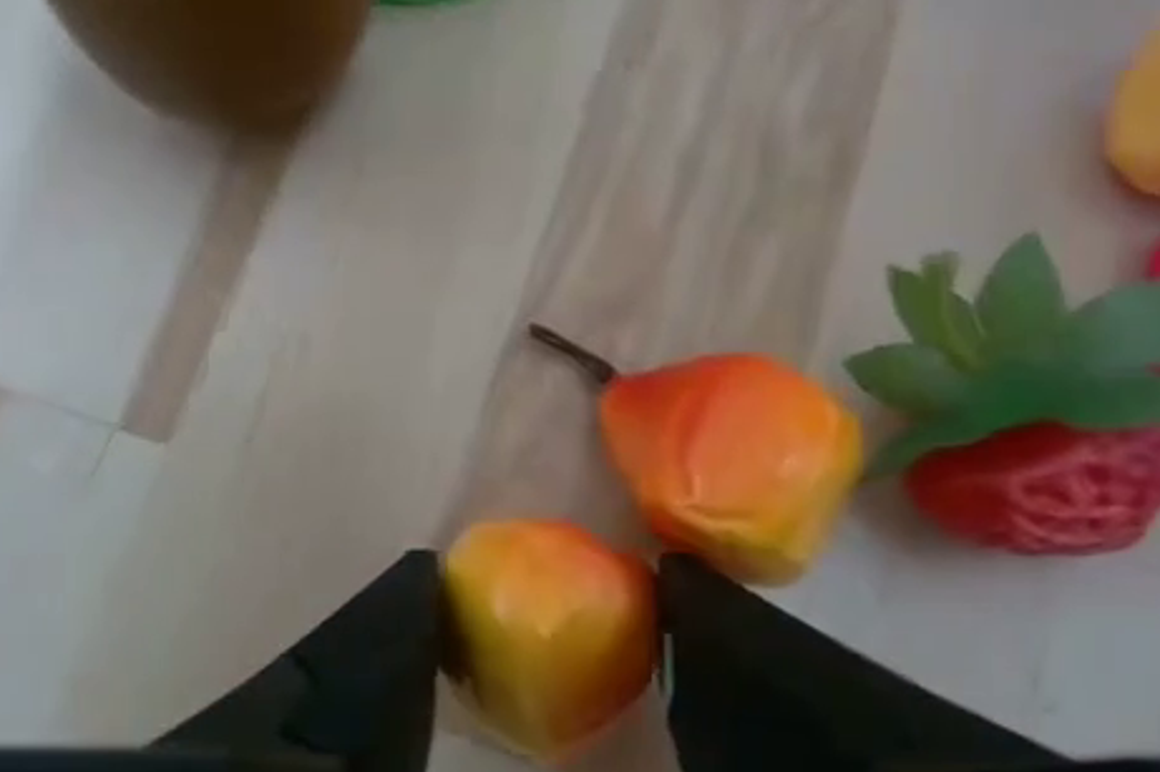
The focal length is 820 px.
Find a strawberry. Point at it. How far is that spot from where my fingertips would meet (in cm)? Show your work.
Where the fingertips would meet: at (550, 583), depth: about 10.9 cm
Strawberry: at (1037, 446), depth: about 9.9 cm
Ahead = object depth - fingertip depth = 9.9 - 10.9 = -1.0 cm
Right of the fingertips: about 5.9 cm
Down from the fingertips: about -1.8 cm
Total distance = sqrt(ahead^2 + right^2 + down^2) = sqrt((-1.0)^2 + 5.9^2 + (-1.8)^2) = 6.2 cm
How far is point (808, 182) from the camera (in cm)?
13.5
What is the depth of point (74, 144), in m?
0.136
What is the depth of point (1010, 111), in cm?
13.8
